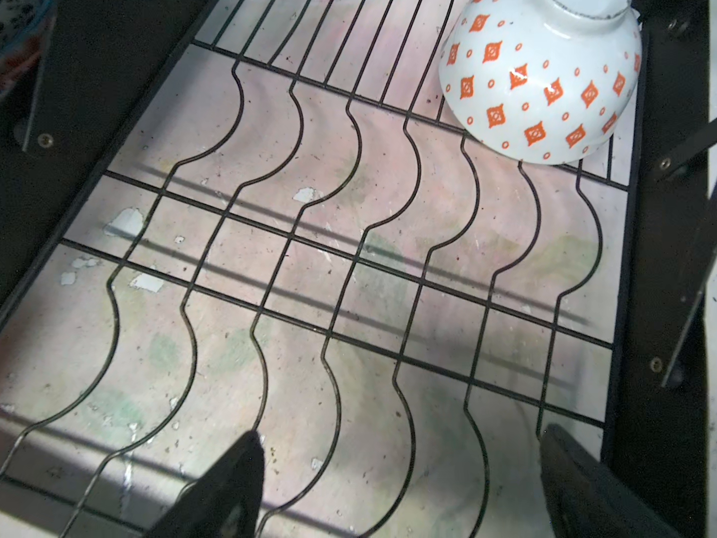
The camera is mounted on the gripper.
Query: For the dish rack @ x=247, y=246, what's the left/right correction for the gripper in cm? Number only. Use signs: + is right.
Result: -8
Query: In the direction the fingers point, how far is the dish rack ahead of the jaws in cm? Number only.
Result: 11
